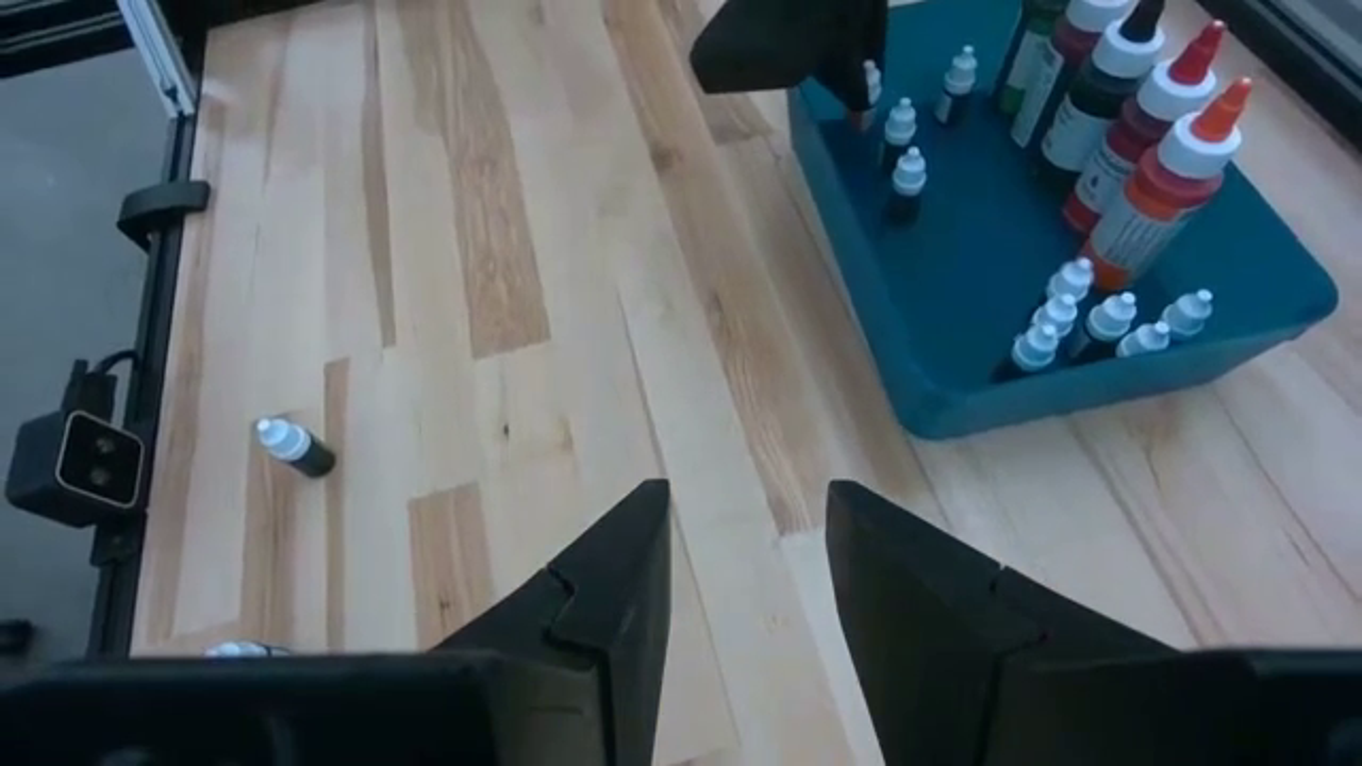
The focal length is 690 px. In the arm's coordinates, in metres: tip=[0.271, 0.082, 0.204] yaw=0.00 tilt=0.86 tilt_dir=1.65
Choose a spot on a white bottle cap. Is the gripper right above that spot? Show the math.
White bottle cap: at (901, 126)
Going straight down, the gripper lands at: (750, 668)
Error right in the image ≈ 0.098 m
Error up in the image ≈ 0.286 m
Image right, in the arm's axes = (cos(yaw), sin(yaw)) = (cos(0.00), sin(0.00)) = (1.000, 0.000)
Image up, in the arm's axes = (-sin(yaw), cos(yaw)) = (0.000, 1.000)
Move = error right · image right + error up · image up = 0.098 · (1.000, 0.000) + 0.286 · (0.000, 1.000) = (0.098, 0.286) m
Goal = tip + move = (0.271, 0.082) + (0.098, 0.286) = (0.369, 0.368) m
Length of the move = √(0.098² + 0.286²) = 0.302 m
Lined up (within 0.02 m)? 0.302 ≥ 0.02, so no
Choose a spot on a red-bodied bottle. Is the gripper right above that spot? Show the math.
Red-bodied bottle: at (1175, 92)
Going straight down, the gripper lands at: (750, 668)
Error right in the image ≈ 0.203 m
Error up in the image ≈ 0.232 m
Image right, in the arm's axes = (cos(yaw), sin(yaw)) = (cos(0.00), sin(0.00)) = (1.000, 0.000)
Image up, in the arm's axes = (-sin(yaw), cos(yaw)) = (0.000, 1.000)
Move = error right · image right + error up · image up = 0.203 · (1.000, 0.000) + 0.232 · (0.000, 1.000) = (0.203, 0.232) m
Goal = tip + move = (0.271, 0.082) + (0.203, 0.232) = (0.474, 0.314) m
Length of the move = √(0.203² + 0.232²) = 0.308 m
Lined up (within 0.02 m)? 0.308 ≥ 0.02, so no
